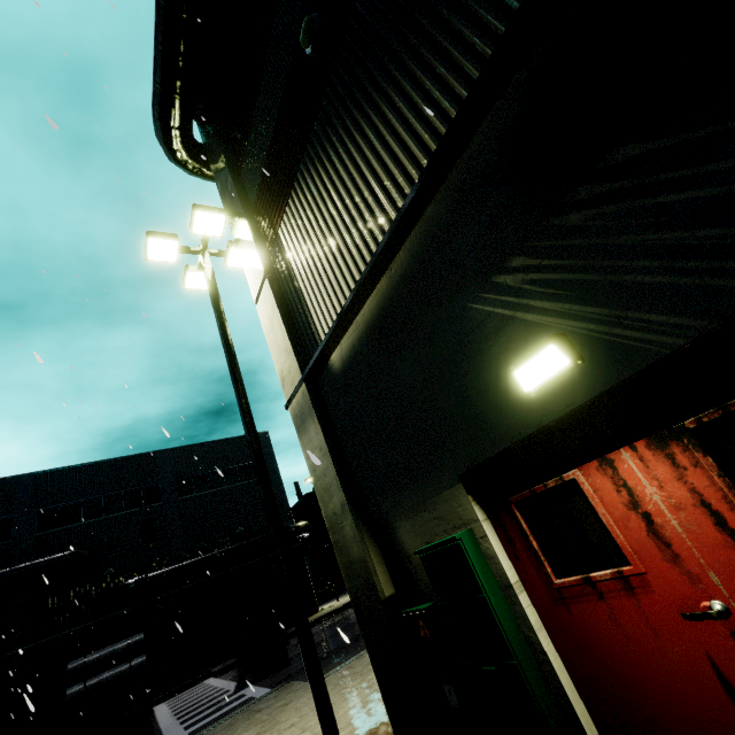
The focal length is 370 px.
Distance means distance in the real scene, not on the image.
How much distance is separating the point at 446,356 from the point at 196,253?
7679 millimetres

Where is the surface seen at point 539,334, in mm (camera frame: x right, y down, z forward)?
(1402, -267, 3000)

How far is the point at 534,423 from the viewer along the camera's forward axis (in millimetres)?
3088

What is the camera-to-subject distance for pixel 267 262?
24.3ft

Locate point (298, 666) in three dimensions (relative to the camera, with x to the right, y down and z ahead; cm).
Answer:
(-248, 1070, 1314)

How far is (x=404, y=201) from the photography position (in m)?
3.80

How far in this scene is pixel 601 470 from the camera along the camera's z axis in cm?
279

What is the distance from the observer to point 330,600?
3678 cm

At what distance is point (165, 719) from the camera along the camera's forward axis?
14.4 metres

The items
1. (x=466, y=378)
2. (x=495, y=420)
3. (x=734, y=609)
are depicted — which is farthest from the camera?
(x=466, y=378)

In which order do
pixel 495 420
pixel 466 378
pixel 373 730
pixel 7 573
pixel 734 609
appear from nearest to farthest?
1. pixel 734 609
2. pixel 495 420
3. pixel 466 378
4. pixel 373 730
5. pixel 7 573

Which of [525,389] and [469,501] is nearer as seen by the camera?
[525,389]

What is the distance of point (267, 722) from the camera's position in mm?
7555

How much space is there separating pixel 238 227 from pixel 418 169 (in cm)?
579

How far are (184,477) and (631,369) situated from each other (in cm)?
3171

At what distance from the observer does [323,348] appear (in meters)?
5.50

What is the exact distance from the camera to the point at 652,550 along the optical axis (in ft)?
8.39

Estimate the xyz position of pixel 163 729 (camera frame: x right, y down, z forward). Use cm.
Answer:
(-707, 1256, 1274)

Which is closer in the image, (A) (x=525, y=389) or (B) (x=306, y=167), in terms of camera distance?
(A) (x=525, y=389)

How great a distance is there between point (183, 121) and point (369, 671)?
46.1ft

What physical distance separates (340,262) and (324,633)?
63.7ft

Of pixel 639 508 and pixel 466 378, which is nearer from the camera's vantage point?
pixel 639 508

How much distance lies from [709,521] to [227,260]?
9.93 meters
